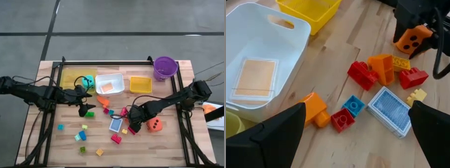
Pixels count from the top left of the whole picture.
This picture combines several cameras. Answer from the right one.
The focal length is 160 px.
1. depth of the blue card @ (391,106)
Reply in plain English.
From where the picture was taken, the blue card @ (391,106) is about 328 mm away.
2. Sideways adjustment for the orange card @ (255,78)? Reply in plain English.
The lateral offset of the orange card @ (255,78) from the gripper fingertips is 167 mm left.
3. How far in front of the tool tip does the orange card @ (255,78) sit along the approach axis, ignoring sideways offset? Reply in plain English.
Counting only the direction the gripper points, the orange card @ (255,78) is ahead of the jaw tips by 170 mm.
